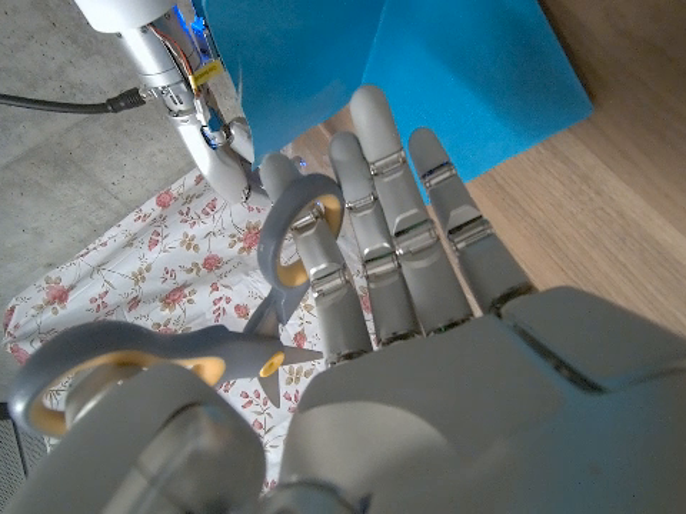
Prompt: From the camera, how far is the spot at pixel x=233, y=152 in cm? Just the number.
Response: 35.2

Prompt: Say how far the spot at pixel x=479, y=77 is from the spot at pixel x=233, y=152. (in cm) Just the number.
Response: 25.4

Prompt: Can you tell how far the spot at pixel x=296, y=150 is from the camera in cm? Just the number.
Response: 78.1

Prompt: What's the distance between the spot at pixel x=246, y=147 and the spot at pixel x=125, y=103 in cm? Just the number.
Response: 11.2

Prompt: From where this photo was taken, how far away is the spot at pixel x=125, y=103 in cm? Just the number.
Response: 30.9

